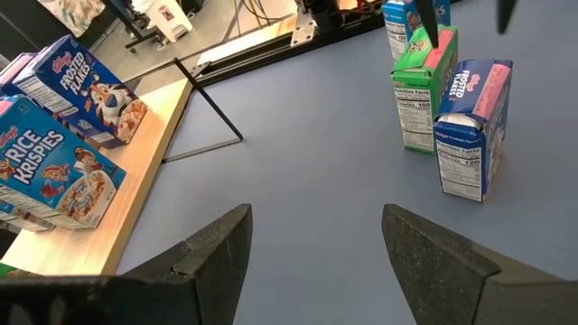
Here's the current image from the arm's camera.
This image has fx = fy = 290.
closest to fingertips? the green box at (x=424, y=67) / the blue box at (x=65, y=78)
the green box

how much do we translate the arm in the plane normal to the approach direction to target the pink strip at (x=500, y=70)
6.0in right, then 1.9in up

How much reach is still needed along the approach axis to get level with the pink strip at (x=500, y=70)?
about 5.6in

